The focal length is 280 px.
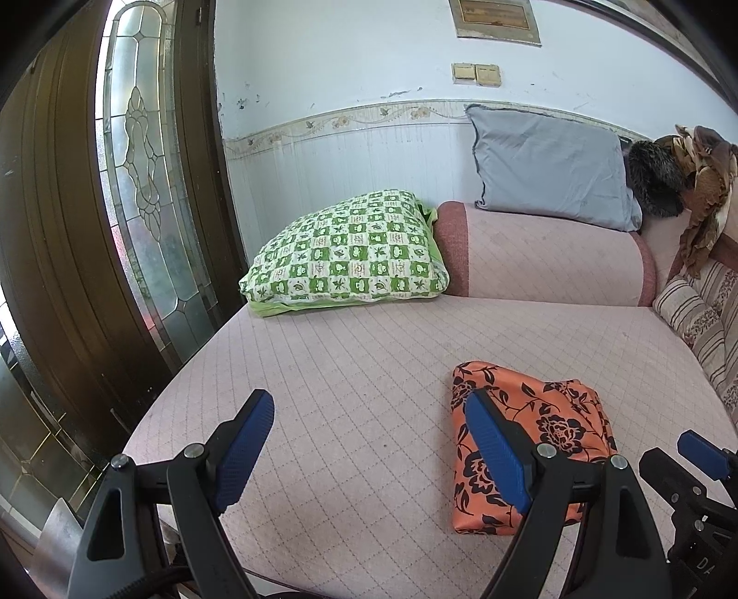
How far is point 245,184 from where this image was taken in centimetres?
108.4

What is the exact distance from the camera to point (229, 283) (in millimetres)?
1126

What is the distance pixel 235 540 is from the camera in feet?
0.78

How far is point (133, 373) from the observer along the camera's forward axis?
2.172 ft

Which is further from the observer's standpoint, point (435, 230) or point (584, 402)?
point (435, 230)

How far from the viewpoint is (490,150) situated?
2.331ft

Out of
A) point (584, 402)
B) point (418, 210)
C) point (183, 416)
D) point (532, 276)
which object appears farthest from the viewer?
point (418, 210)

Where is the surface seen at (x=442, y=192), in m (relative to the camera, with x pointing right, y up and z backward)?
(0.267, 0.449, -0.926)

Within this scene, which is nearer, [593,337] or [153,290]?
[593,337]

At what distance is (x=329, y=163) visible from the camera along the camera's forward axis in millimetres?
978

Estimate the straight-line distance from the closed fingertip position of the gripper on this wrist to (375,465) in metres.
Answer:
0.26

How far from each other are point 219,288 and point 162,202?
0.45m

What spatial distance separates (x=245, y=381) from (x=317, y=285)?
273mm

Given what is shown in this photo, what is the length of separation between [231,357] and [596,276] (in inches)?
39.33

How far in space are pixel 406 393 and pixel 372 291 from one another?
28.5 cm

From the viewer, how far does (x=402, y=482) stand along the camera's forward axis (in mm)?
312

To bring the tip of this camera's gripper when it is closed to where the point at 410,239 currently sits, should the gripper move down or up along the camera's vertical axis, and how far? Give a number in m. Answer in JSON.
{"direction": "up", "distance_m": 0.222}

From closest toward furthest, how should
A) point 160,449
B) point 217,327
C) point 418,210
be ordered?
point 160,449
point 418,210
point 217,327

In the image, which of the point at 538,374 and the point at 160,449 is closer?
the point at 160,449

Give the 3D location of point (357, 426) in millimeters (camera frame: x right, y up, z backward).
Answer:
(-15, -164, -402)

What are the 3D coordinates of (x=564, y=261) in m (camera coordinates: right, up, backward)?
(0.557, 0.158, -0.649)

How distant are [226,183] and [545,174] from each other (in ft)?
3.96

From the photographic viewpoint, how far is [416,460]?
34.1 cm

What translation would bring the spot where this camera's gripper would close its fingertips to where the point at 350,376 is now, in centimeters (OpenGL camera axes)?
(-3.1, -7.3, -37.1)

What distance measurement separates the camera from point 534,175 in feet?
2.25

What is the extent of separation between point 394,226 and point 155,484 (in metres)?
0.70

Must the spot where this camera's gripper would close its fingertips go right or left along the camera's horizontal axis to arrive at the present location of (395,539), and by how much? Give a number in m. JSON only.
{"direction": "right", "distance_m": 0.032}
